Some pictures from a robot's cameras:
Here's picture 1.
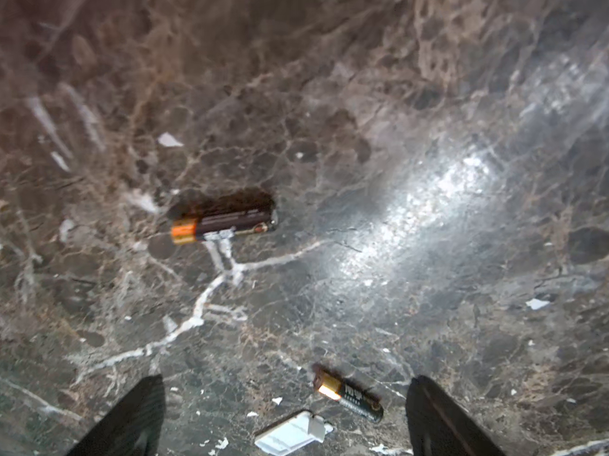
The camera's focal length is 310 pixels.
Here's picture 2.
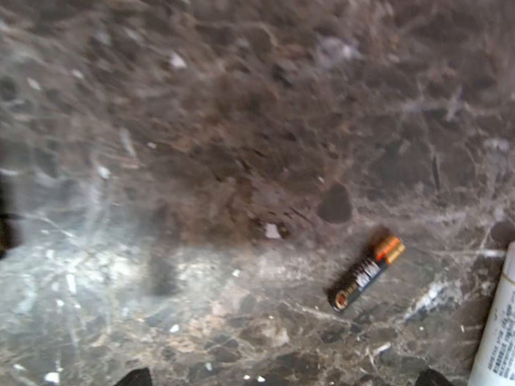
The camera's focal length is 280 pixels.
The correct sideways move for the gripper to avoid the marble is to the left.
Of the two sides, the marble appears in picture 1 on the right.
